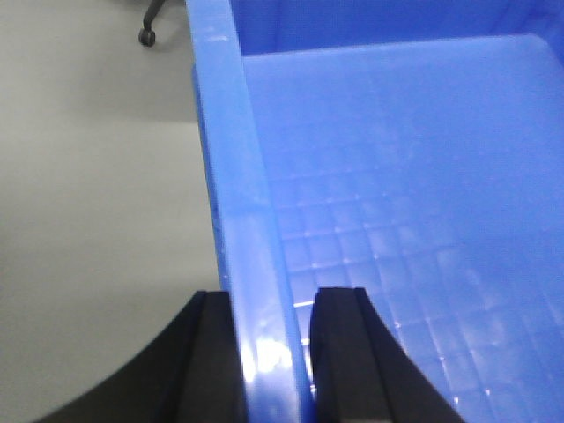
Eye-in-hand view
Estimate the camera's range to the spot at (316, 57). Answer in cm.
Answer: I'd say 35.3 cm.
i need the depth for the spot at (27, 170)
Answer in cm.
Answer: The camera is 133.9 cm from the spot at (27, 170).
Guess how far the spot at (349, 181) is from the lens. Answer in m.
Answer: 0.303 m.
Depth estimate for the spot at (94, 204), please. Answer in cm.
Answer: That's 130.9 cm.
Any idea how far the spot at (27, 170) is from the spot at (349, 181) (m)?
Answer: My estimate is 1.305 m.
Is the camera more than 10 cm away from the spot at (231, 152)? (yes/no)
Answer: Yes.
